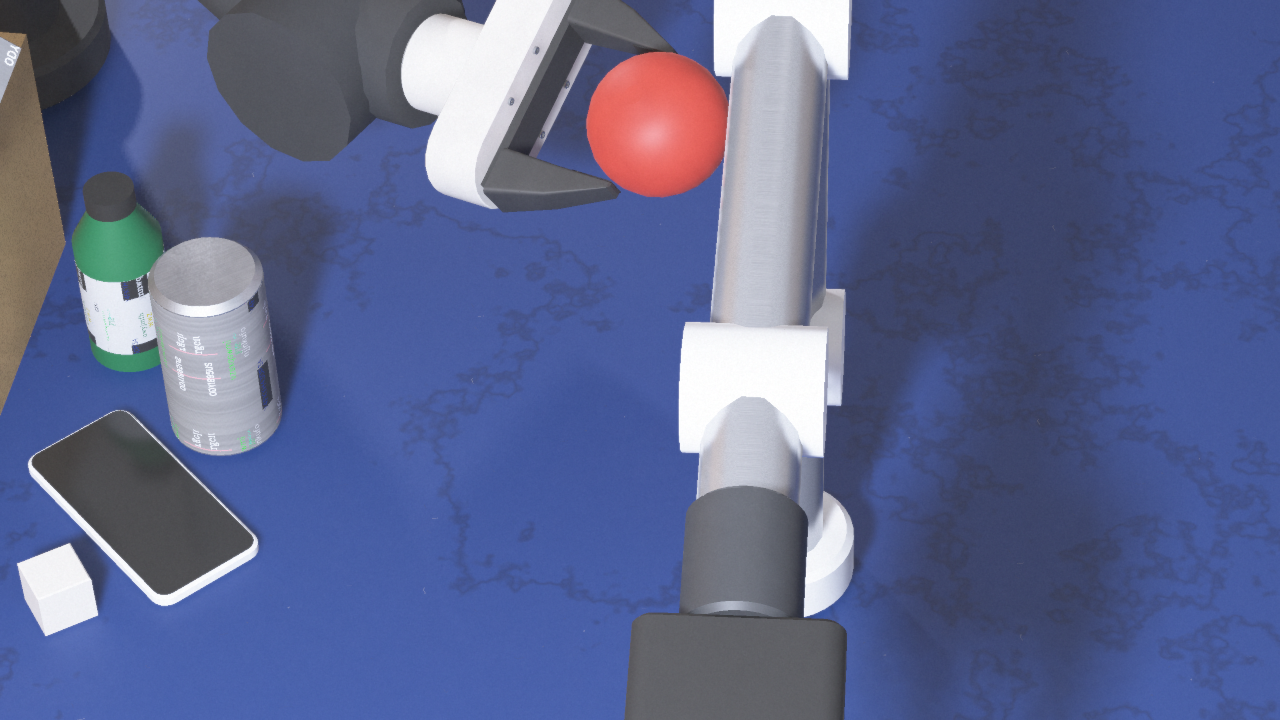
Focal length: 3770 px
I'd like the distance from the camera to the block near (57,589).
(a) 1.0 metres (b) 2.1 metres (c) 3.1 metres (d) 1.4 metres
b

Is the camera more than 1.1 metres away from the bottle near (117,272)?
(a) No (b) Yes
b

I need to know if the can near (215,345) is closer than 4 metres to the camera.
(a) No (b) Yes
b

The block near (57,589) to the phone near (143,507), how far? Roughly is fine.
0.1 metres.

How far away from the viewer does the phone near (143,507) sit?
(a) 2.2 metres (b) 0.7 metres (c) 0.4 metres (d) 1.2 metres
a

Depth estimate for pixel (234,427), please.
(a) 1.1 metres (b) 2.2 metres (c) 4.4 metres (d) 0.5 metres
b

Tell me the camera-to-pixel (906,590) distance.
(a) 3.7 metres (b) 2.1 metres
b

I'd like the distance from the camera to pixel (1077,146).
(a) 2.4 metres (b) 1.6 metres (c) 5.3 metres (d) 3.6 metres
a

